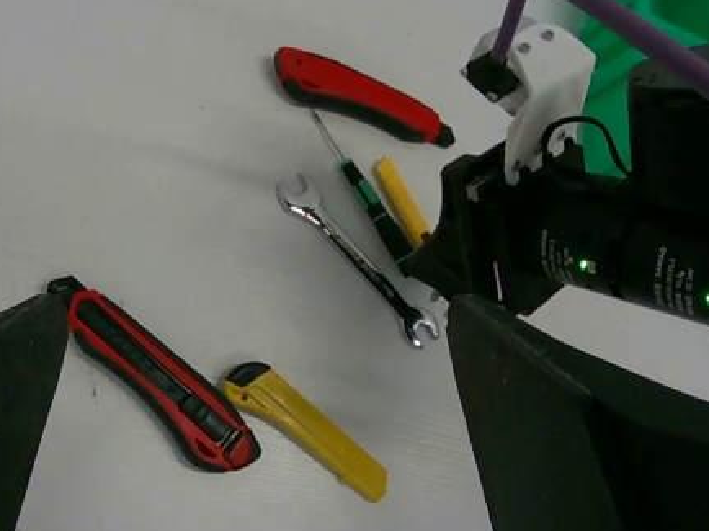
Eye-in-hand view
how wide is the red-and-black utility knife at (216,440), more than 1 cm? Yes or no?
Yes.
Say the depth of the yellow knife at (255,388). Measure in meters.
0.388 m.
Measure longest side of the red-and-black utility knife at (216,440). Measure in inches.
6.0 in.
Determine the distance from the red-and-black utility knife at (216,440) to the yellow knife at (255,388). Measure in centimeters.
3.9 cm.
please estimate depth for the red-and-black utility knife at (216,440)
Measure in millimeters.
368 mm.
